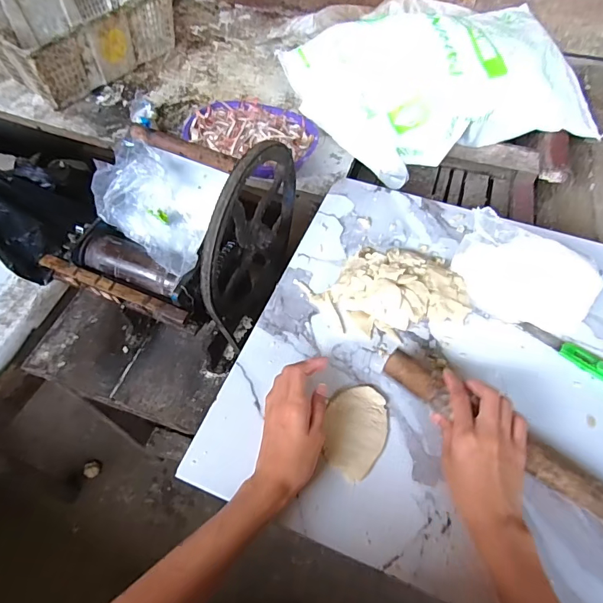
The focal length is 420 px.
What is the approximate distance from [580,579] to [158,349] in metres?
0.645

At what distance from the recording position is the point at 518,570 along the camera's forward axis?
32.9 cm

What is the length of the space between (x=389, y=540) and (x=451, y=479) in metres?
0.084

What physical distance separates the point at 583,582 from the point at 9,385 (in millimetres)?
929

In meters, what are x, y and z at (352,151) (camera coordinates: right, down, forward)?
(0.121, -0.358, 1.014)

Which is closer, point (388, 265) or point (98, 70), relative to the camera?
point (388, 265)

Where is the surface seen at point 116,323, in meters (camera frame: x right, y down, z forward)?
(-0.342, 0.041, 0.782)

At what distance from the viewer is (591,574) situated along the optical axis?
378 mm

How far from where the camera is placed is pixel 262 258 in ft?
2.332

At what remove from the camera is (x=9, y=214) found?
76.9 centimetres

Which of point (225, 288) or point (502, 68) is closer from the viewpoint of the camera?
point (225, 288)

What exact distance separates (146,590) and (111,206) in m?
0.451

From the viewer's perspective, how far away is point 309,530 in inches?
16.00

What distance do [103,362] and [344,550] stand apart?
538 millimetres

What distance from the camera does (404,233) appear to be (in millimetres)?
616

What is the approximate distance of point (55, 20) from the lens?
1247 mm

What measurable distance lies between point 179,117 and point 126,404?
2.516 ft

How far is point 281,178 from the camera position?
2.060ft

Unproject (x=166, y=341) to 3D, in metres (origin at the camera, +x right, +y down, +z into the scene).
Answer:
(-0.241, 0.071, 0.758)

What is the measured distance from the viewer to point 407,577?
38.4cm

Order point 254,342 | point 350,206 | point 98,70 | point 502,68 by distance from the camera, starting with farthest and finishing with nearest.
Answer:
1. point 98,70
2. point 502,68
3. point 350,206
4. point 254,342

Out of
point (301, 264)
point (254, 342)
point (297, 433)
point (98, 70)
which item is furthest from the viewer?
point (98, 70)

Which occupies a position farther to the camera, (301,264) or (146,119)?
(146,119)
